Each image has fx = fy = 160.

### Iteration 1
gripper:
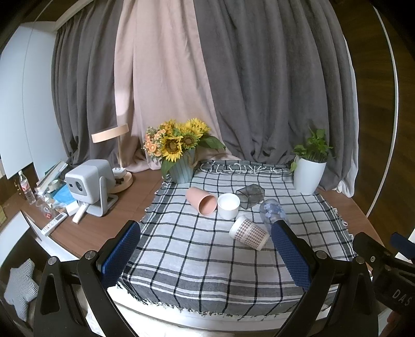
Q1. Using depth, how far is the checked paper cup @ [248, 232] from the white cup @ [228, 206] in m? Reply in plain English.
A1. 0.109 m or so.

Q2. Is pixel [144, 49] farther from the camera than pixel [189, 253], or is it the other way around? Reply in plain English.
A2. Probably pixel [144, 49].

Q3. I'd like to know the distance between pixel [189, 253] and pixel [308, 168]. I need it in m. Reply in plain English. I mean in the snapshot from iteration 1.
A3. About 0.505 m apart.

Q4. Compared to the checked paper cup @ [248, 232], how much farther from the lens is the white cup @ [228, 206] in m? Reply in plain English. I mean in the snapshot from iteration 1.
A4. The gap is 0.088 m.


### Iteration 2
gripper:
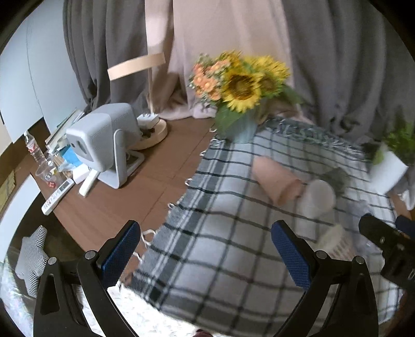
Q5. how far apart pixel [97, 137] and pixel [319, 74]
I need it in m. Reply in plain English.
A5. Just about 0.617 m.

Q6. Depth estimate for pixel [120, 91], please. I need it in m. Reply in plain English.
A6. 0.567 m.

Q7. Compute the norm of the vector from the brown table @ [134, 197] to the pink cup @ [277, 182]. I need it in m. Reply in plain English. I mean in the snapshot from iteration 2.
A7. 0.316 m or so.

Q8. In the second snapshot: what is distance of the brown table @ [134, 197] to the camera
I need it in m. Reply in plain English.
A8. 0.351 m, roughly.


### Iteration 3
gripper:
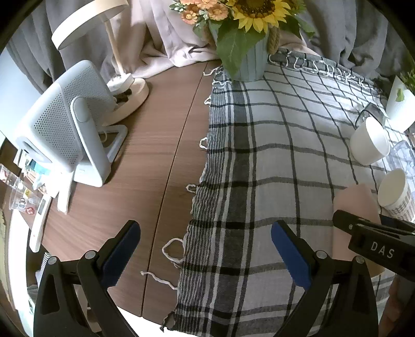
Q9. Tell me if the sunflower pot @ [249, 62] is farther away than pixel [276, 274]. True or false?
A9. true

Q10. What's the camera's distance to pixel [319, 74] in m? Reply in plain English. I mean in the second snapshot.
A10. It's about 0.321 m away.

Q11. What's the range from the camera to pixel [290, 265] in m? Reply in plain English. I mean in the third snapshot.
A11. It's roughly 0.072 m from the lens.


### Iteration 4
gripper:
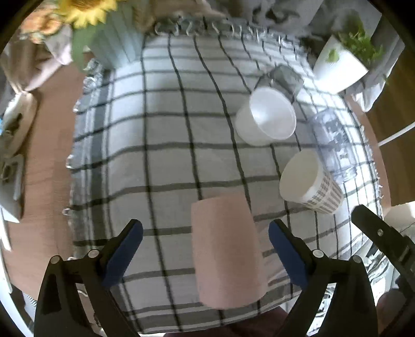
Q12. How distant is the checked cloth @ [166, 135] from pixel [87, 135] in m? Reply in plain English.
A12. It comes to 0.127 m.

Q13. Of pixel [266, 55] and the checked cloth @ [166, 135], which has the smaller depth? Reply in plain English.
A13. It looks like the checked cloth @ [166, 135] is nearer.

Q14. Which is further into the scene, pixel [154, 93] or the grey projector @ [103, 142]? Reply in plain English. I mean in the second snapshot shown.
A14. Pixel [154, 93] is the more distant one.

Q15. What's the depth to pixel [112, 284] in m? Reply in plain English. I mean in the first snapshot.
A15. Roughly 0.059 m from the viewpoint.


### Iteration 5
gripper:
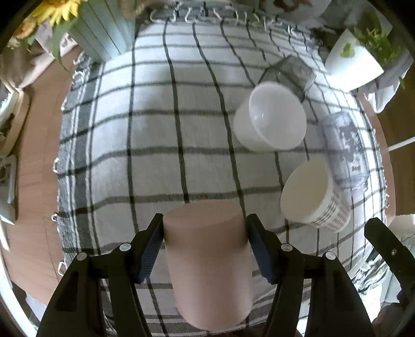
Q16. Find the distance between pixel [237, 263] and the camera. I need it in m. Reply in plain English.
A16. 0.098 m, roughly.

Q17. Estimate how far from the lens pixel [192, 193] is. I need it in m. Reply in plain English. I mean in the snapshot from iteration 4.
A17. Depth: 0.190 m.

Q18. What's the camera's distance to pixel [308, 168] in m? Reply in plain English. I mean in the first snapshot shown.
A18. It's about 0.515 m away.


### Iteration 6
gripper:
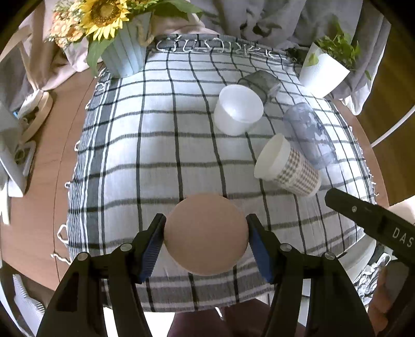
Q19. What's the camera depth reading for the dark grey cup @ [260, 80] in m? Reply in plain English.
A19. Somewhere near 0.250 m.

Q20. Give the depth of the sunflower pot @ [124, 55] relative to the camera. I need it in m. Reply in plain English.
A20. The sunflower pot @ [124, 55] sits about 0.231 m away.

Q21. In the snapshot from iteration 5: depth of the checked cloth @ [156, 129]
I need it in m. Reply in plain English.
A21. Estimated at 0.176 m.

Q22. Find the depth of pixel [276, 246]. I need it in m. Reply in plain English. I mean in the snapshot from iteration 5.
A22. Approximately 0.081 m.

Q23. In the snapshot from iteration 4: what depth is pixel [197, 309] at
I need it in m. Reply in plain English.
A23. It's 0.153 m away.

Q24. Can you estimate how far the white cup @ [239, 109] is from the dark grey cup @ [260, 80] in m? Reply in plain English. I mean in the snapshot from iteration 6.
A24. Looks like 0.116 m.

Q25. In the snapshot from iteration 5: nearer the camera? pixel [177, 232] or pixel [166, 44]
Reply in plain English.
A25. Pixel [177, 232], by the look of it.

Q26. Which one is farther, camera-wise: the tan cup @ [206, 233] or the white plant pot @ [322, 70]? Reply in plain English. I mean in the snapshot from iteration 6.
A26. The white plant pot is the more distant one.

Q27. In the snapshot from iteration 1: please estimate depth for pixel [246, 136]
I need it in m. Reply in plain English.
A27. 0.684 m.

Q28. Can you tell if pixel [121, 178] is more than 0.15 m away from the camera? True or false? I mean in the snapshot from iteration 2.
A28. true

